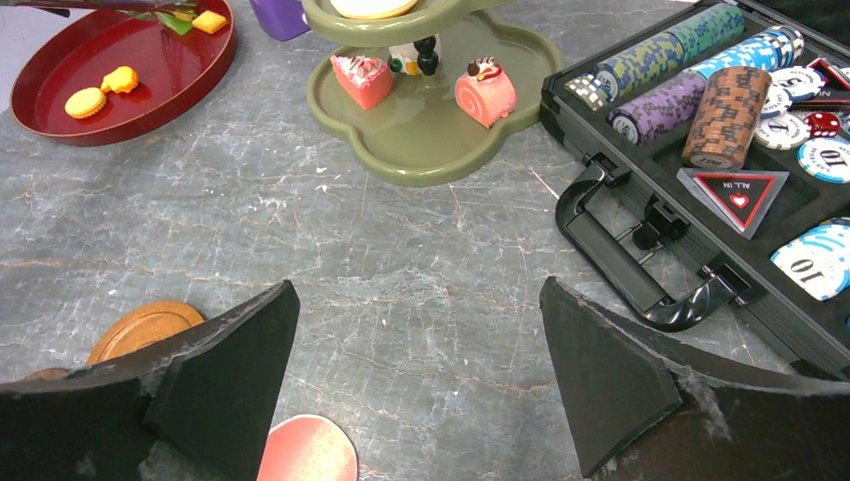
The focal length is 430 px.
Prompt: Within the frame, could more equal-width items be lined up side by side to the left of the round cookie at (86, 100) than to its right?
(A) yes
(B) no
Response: B

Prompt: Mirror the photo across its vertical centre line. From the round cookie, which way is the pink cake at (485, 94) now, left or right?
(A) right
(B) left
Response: B

